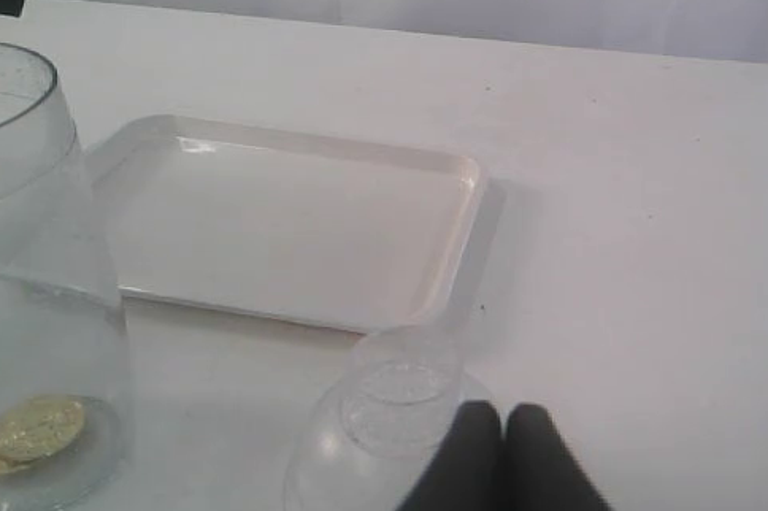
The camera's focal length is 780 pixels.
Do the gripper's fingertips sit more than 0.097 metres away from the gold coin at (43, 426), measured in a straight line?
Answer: yes
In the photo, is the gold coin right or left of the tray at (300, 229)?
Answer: left
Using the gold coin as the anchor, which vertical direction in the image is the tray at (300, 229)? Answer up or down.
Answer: up
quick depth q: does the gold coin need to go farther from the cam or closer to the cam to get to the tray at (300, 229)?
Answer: farther
